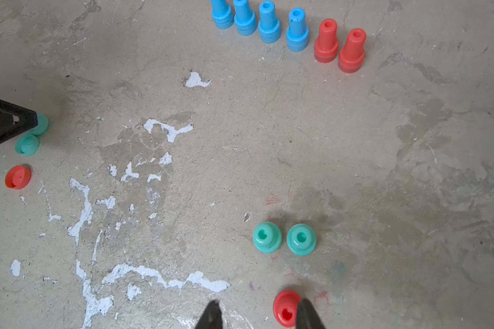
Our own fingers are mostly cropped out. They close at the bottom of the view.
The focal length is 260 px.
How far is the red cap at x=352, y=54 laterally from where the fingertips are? 3.8 inches right
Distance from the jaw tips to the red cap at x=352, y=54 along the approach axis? 8.7 inches
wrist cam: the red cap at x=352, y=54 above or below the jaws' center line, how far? 2.7 inches up
